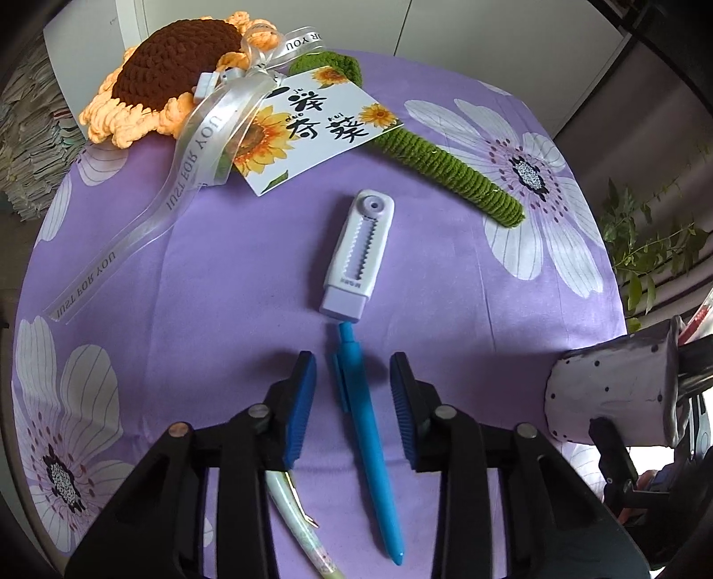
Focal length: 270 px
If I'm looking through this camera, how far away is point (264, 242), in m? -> 0.147
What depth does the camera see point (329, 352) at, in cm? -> 13.3
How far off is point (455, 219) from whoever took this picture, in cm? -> 17.7
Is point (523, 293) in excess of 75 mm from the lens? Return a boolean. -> True
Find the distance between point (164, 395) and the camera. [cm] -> 10.8
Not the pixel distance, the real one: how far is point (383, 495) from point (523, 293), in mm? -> 156
